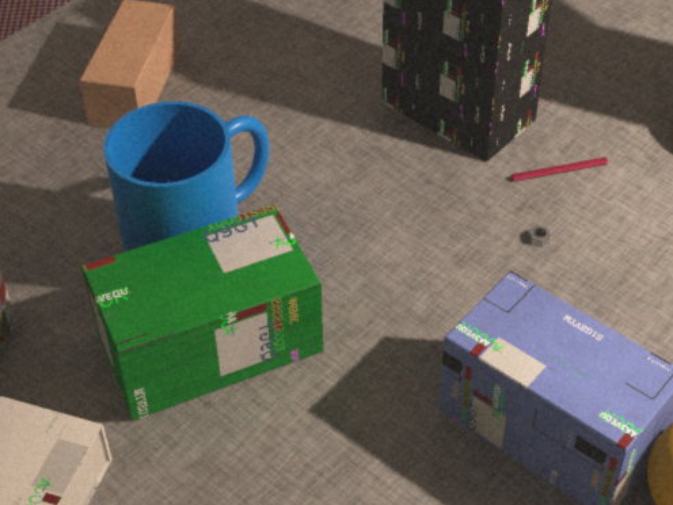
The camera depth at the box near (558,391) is 665 millimeters.
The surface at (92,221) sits 851 millimeters from the camera.
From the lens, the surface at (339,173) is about 879 millimeters away.
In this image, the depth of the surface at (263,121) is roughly 916 millimeters.
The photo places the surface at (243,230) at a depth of 754 millimeters.
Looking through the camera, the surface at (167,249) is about 745 millimeters away.
